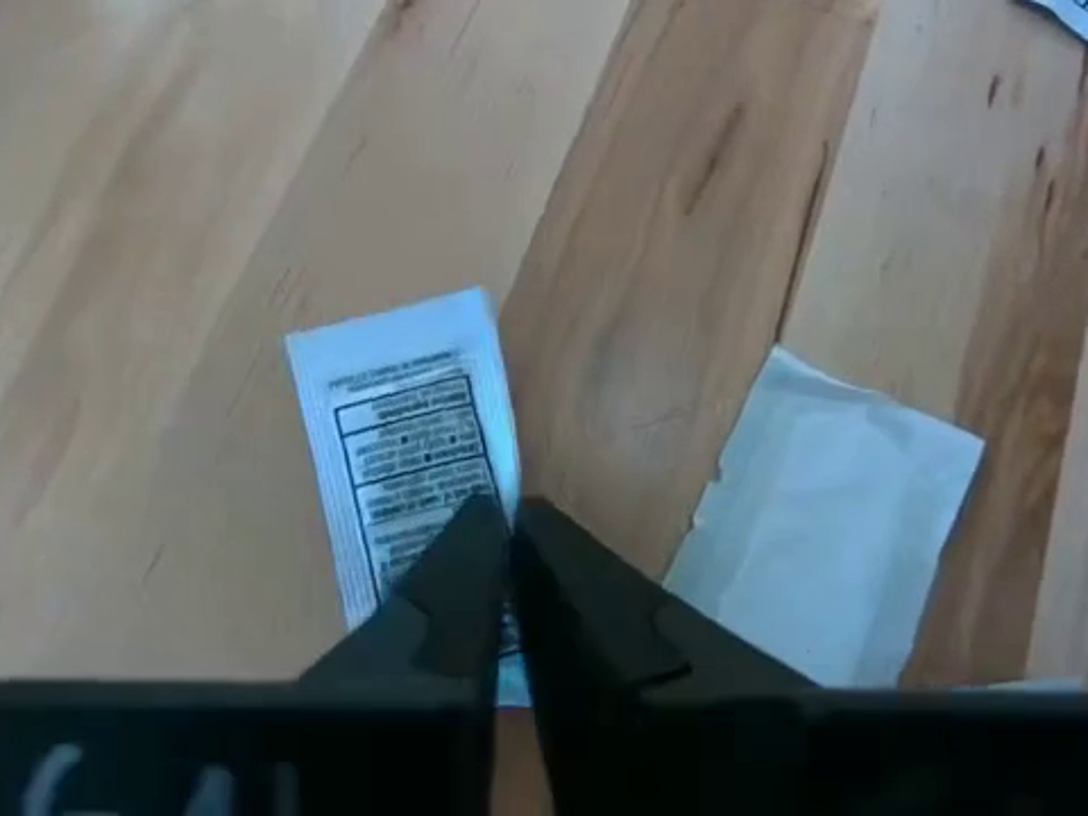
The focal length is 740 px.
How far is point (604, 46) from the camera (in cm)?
10.8
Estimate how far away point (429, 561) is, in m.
0.083
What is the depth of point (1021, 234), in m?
0.097
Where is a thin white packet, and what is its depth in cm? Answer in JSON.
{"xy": [803, 565], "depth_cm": 8.9}
